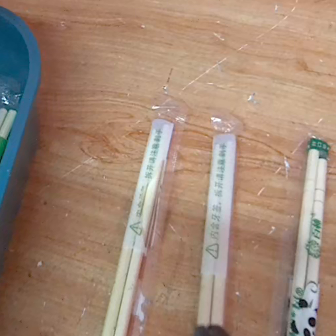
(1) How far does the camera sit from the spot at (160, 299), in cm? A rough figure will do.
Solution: 23
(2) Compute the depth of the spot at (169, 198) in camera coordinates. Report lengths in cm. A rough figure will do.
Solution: 25
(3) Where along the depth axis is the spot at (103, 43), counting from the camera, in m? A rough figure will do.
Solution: 0.30
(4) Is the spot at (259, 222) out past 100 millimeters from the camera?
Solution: yes
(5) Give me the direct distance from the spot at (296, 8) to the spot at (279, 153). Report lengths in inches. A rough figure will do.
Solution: 4
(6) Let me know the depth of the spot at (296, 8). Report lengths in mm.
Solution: 319
